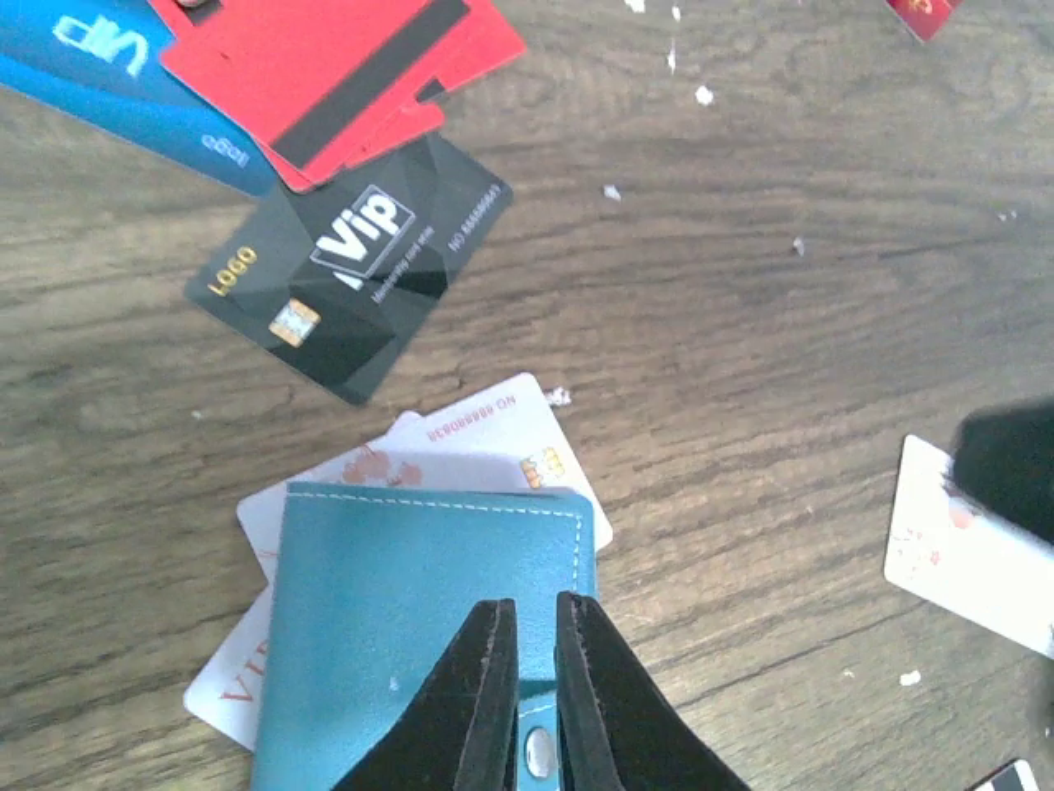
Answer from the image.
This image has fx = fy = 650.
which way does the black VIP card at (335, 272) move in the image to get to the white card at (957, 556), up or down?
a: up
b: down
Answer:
b
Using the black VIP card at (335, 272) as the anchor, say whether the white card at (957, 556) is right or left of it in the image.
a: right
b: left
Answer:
a
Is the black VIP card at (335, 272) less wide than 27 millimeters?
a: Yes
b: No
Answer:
b
